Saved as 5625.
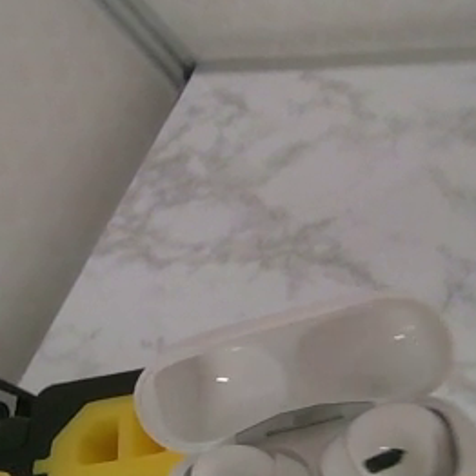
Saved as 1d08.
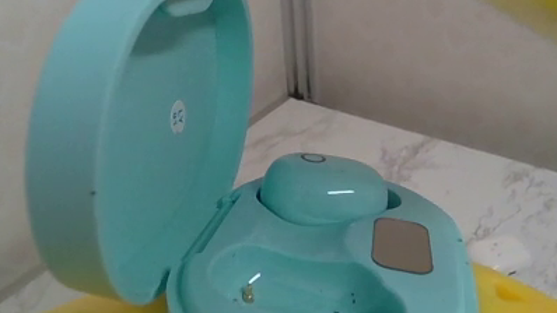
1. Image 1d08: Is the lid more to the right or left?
left
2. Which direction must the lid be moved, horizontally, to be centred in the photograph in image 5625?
left
